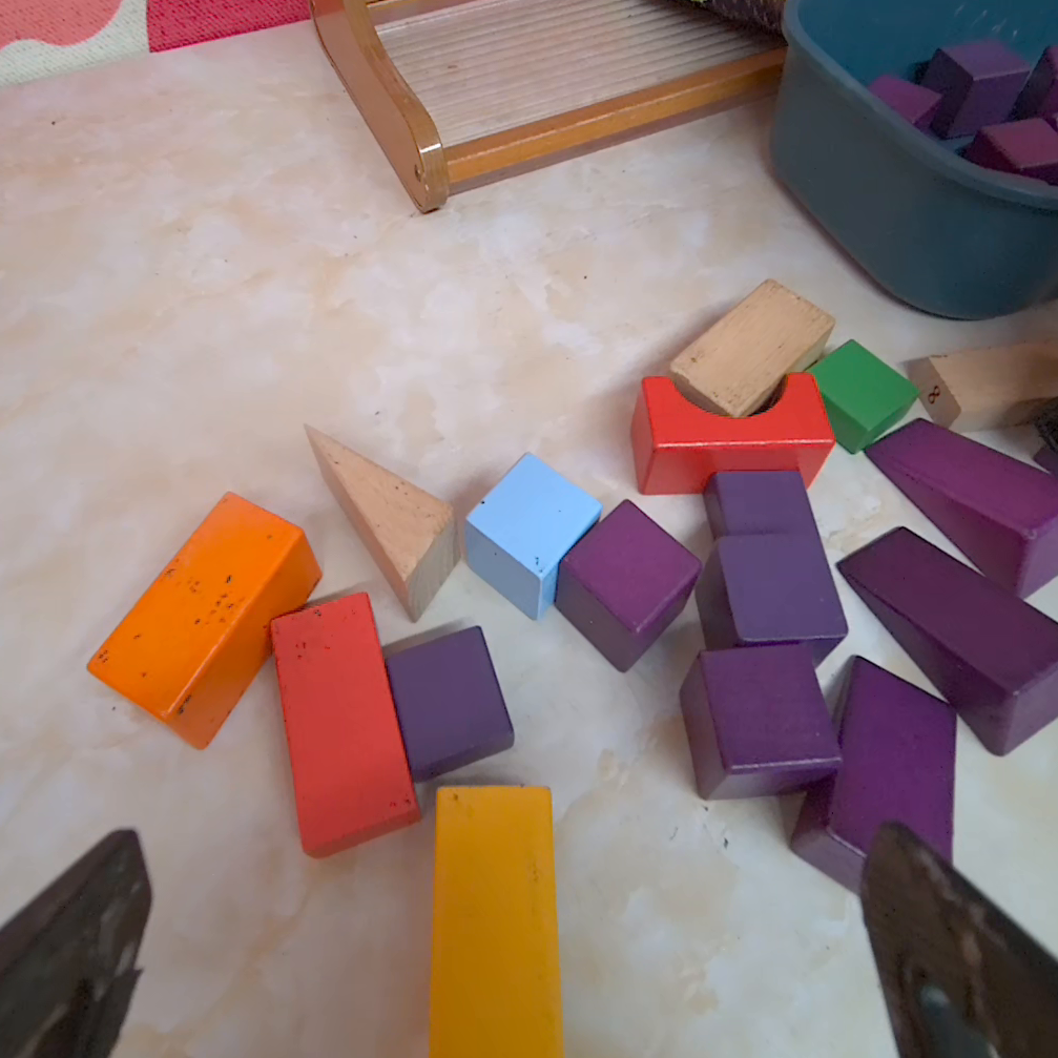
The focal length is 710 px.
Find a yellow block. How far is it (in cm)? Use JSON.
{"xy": [498, 990], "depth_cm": 15.6}
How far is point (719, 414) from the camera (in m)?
0.23
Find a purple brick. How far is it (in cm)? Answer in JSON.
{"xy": [1002, 662], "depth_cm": 19.2}
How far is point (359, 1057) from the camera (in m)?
0.16
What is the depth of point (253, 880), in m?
0.18
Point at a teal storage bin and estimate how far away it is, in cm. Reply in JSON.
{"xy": [974, 242], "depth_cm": 25.2}
